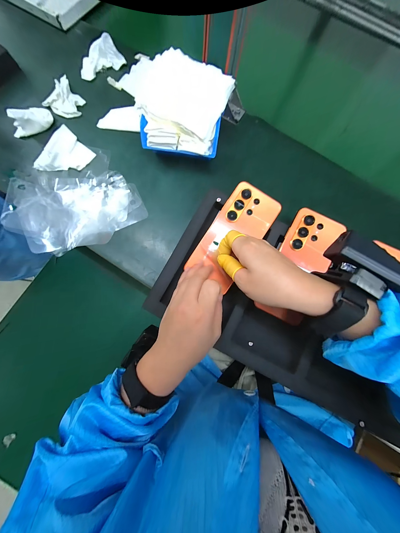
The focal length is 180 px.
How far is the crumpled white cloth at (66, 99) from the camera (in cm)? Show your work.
Opposite edges: (47, 97), (81, 115)
Real span ~ 7.2 cm
Apparent span = sqrt((81 - 47)**2 + (115 - 97)**2) = 38 px
Depth = focal length * real span / apparent span = 180 * 7.2 / 38 = 34.1 cm
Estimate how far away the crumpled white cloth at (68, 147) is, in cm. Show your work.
Opposite edges: (69, 129), (33, 168)
Real span ~ 9.4 cm
Apparent span = sqrt((69 - 33)**2 + (168 - 129)**2) = 53 px
Depth = focal length * real span / apparent span = 180 * 9.4 / 53 = 31.9 cm
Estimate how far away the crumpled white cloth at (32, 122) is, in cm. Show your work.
Opposite edges: (7, 116), (51, 113)
Real span ~ 7.8 cm
Apparent span = sqrt((51 - 7)**2 + (116 - 113)**2) = 44 px
Depth = focal length * real span / apparent span = 180 * 7.8 / 44 = 31.9 cm
